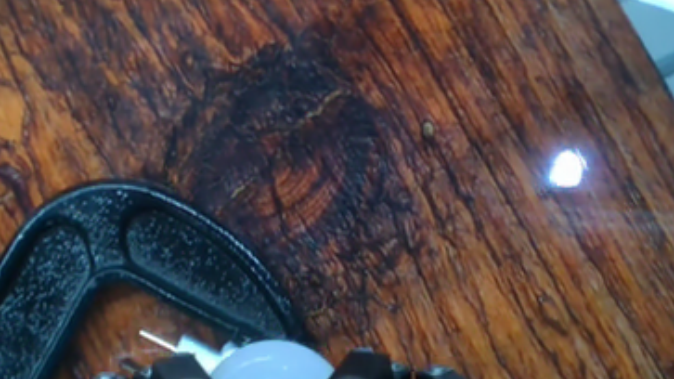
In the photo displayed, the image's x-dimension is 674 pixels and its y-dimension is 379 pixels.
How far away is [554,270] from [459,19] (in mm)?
121

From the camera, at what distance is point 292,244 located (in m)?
0.377

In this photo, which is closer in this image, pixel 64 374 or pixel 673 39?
pixel 64 374

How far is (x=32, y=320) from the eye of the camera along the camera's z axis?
0.353 metres

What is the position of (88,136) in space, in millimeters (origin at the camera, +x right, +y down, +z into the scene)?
(-111, -23, 367)

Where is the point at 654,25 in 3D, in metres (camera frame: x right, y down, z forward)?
(0.147, -0.077, 0.396)

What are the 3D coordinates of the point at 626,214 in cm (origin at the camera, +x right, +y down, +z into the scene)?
(13.1, 1.1, 39.2)

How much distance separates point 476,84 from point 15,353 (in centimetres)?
23.3

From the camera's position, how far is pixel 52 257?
0.354 m

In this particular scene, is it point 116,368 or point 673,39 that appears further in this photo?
point 673,39

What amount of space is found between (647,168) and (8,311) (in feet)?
0.950

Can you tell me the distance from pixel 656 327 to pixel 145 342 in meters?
0.228

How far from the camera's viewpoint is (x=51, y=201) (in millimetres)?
354

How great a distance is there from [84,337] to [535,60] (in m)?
0.237

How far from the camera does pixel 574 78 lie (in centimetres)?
39.0

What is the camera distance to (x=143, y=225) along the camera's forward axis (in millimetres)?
357

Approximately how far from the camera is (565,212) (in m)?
0.389

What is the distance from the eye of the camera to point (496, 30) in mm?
387

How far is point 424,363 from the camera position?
38.2 centimetres

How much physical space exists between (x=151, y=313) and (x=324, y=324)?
0.251ft
